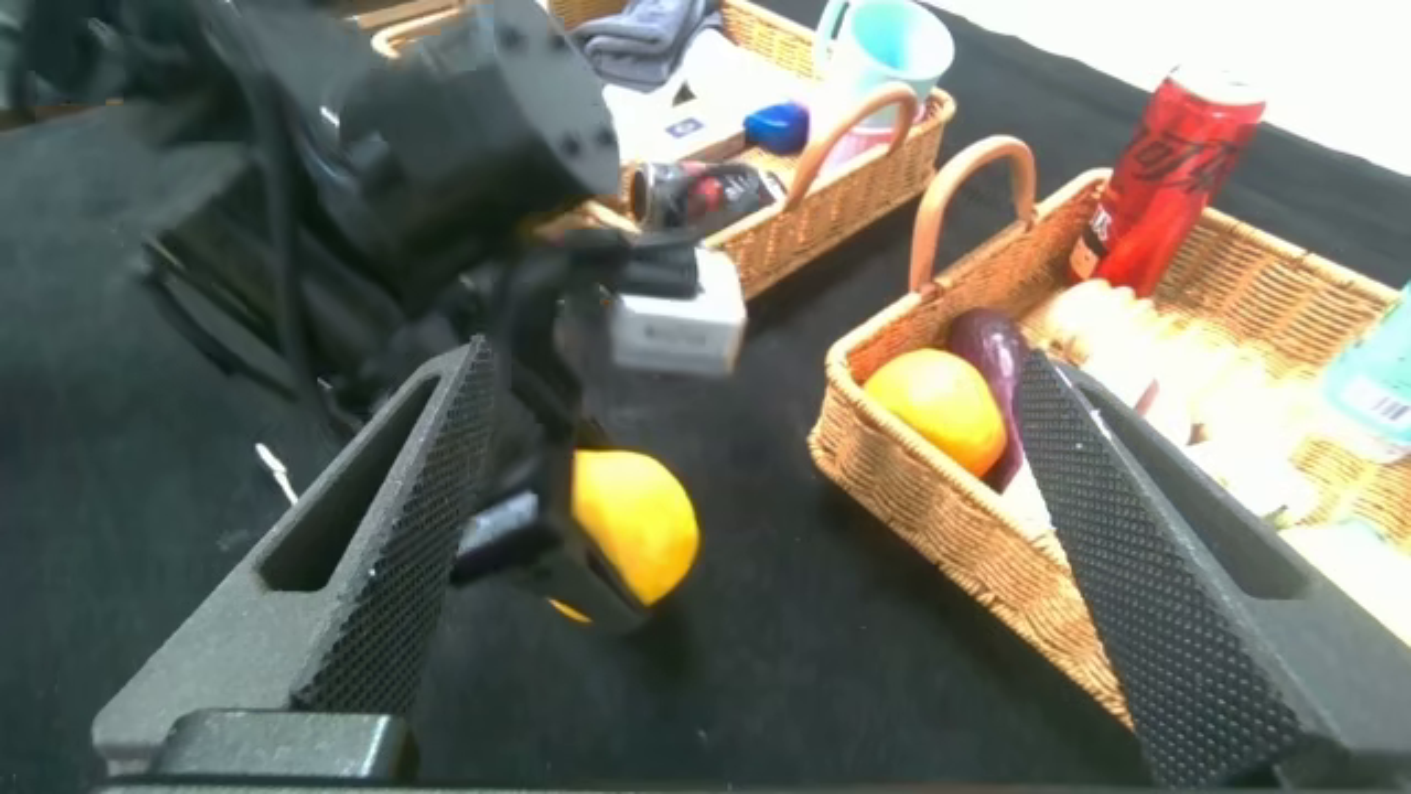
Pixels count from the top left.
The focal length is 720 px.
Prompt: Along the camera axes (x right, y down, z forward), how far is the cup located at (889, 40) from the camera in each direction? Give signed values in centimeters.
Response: (14.2, -27.4, 53.7)

